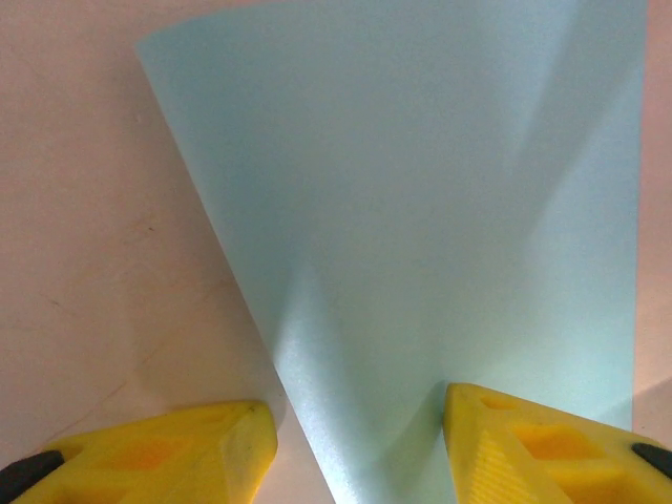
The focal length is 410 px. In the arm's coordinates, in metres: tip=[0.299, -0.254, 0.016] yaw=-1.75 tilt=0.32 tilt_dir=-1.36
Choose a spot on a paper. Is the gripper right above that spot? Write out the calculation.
Paper: at (414, 170)
Going straight down, the gripper lands at: (343, 405)
Error right in the image ≈ 0.015 m
Error up in the image ≈ 0.052 m
Image right, in the arm's axes = (cos(yaw), sin(yaw)) = (cos(-1.75), sin(-1.75)) = (-0.178, -0.984)
Image up, in the arm's axes = (-sin(yaw), cos(yaw)) = (0.984, -0.178)
Move = error right × image right + error up × image up = 0.015 × (-0.178, -0.984) + 0.052 × (0.984, -0.178) = (0.048, -0.024) m
Goal = tip + move = (0.299, -0.254) + (0.048, -0.024) = (0.347, -0.278) m
Distance to move = √(0.048² + (-0.024)²) = 0.054 m
Lined up (within 0.02 m)? 0.054 ≥ 0.02, so no
